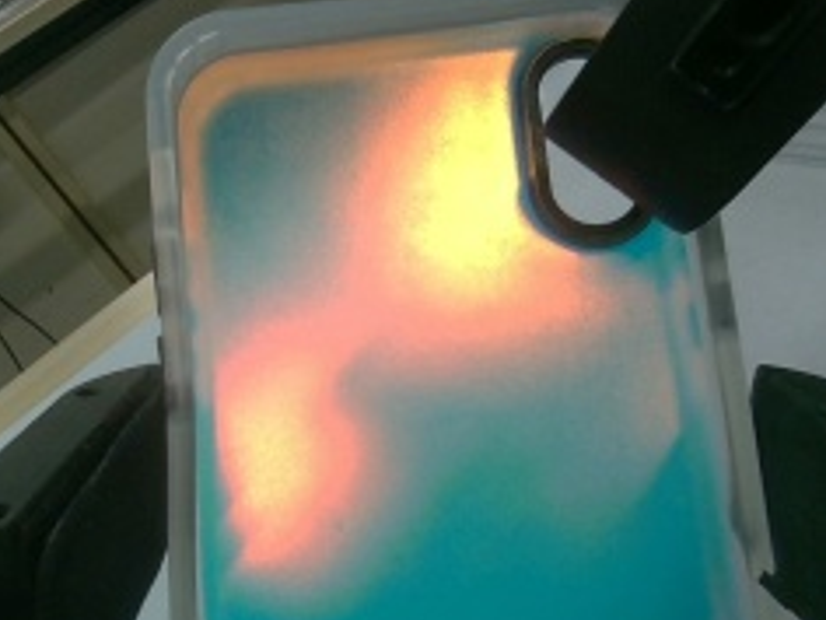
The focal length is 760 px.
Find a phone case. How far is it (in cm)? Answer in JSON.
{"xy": [456, 572], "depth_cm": 8.3}
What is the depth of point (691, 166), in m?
0.07
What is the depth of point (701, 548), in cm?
8.3
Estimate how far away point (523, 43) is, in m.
0.09
